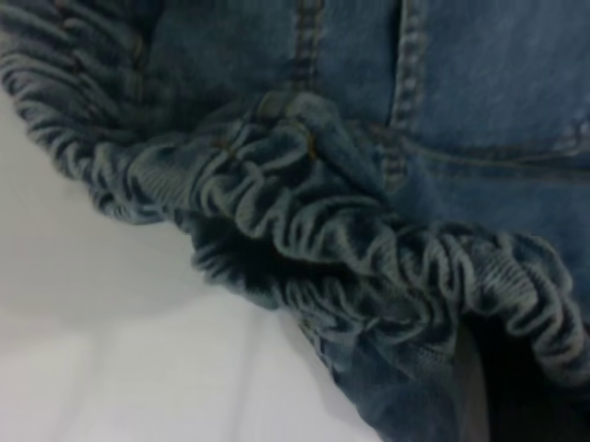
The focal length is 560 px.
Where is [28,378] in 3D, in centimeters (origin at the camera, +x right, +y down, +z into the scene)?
(-7.9, 4.4, 16.5)

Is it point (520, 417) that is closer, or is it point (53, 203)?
point (520, 417)

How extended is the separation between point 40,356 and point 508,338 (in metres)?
0.13

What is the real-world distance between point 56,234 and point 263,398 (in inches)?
3.53

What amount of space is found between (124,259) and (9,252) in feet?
0.10

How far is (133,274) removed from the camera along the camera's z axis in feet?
0.57

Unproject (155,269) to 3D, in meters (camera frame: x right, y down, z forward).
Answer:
(-0.045, 0.013, 0.176)

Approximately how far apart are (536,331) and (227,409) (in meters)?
0.12

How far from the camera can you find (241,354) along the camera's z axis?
0.19 m

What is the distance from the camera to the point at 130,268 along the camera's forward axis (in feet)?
0.56

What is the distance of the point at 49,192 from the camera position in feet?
0.52

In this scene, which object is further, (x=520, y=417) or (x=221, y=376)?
(x=221, y=376)

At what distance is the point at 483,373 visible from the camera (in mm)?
102

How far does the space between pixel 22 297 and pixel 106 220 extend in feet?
0.10

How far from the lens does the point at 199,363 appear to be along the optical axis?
0.615 feet

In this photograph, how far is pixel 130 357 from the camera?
17.7 cm

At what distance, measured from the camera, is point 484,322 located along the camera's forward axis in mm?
119

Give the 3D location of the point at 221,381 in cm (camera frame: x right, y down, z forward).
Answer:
(-2.7, 5.2, 19.2)

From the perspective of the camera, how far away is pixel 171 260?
17.7 cm
